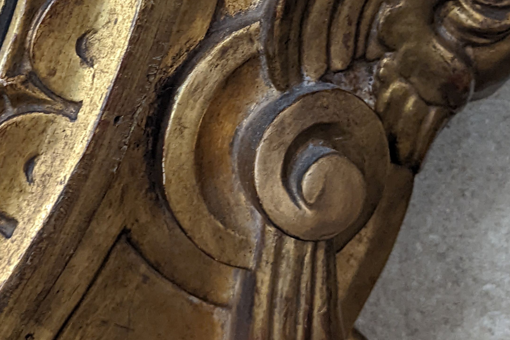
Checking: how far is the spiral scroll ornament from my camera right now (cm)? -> 37.1cm
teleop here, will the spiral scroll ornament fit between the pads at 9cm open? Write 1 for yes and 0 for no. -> 1
